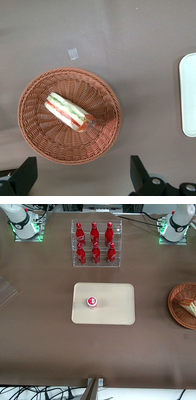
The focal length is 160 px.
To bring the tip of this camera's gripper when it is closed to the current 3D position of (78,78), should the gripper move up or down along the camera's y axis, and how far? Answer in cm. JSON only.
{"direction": "up", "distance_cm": 11.0}

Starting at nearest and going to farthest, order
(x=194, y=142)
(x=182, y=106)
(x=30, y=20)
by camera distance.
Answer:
(x=30, y=20) < (x=182, y=106) < (x=194, y=142)

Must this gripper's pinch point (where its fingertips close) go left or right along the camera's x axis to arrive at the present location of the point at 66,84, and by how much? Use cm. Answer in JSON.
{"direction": "left", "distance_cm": 7.9}

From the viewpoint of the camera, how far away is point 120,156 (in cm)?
54.0

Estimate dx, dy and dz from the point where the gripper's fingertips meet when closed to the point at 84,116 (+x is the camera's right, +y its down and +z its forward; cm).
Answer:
(-1.7, -1.0, 22.1)

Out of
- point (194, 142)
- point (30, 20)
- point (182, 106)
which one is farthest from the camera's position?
point (194, 142)

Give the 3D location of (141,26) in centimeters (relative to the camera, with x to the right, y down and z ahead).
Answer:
(12.2, -20.2, 45.4)

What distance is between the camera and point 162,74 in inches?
19.02

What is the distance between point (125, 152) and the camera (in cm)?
53.6

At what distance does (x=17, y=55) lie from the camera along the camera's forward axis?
465 millimetres

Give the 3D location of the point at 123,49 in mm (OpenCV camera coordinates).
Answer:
(75, -141, 466)

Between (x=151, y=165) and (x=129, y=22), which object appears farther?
(x=151, y=165)

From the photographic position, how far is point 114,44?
46.2cm

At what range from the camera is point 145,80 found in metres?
0.486

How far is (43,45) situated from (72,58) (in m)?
0.091

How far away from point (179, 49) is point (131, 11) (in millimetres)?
177

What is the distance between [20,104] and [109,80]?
26.8cm

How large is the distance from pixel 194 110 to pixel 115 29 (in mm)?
350

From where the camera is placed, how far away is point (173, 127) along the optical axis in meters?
0.521

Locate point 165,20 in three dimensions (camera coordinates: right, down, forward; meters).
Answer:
(0.190, -0.218, 0.451)

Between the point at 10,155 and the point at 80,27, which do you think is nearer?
the point at 80,27

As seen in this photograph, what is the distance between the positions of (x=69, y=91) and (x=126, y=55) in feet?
0.655

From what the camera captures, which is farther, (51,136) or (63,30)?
(51,136)

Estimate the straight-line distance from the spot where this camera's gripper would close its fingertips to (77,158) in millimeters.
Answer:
355

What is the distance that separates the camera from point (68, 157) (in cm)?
49.1

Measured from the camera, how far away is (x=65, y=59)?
469 millimetres

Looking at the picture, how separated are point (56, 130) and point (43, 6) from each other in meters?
0.364
